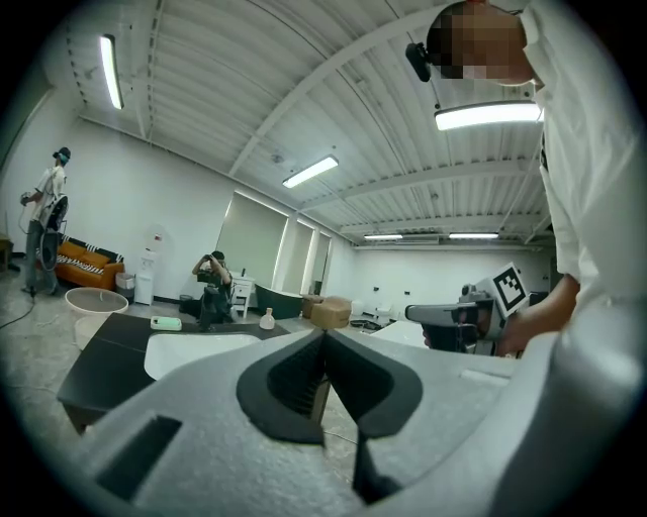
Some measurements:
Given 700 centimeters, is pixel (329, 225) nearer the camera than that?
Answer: yep
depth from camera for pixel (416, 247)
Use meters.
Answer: about 4.421 meters
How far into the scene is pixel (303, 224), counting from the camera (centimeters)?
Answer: about 455.0 centimeters
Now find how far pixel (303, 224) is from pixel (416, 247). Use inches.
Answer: about 141.3 inches
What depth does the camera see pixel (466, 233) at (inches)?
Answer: about 110.6 inches
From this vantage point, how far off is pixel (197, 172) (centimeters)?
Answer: about 234.3 centimeters
